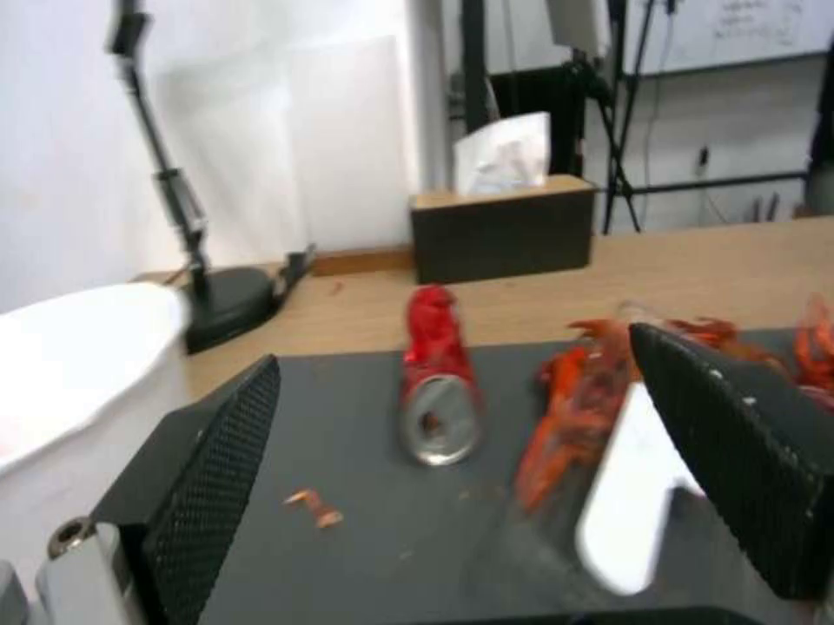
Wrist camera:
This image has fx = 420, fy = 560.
Measure the width of the crushed red aluminium drink can from the image.
[a] 3.1 centimeters
[b] 5.1 centimeters
[b]
Longest side of the tissue box — how long?
[a] 47.6 centimeters
[b] 22.0 centimeters
[c] 32.4 centimeters
[b]
I'm trying to tell which is farther from the camera, the crushed red aluminium drink can or the whiteboard.
[a] the whiteboard
[b] the crushed red aluminium drink can
[a]
What's the 3D distance the tissue box at (528, 231) to the crushed red aluminium drink can at (441, 400)?
[a] 28.4 centimeters
[b] 51.7 centimeters
[a]
Say the depth of the tissue box.
[a] 29.0 centimeters
[b] 52.2 centimeters
[b]
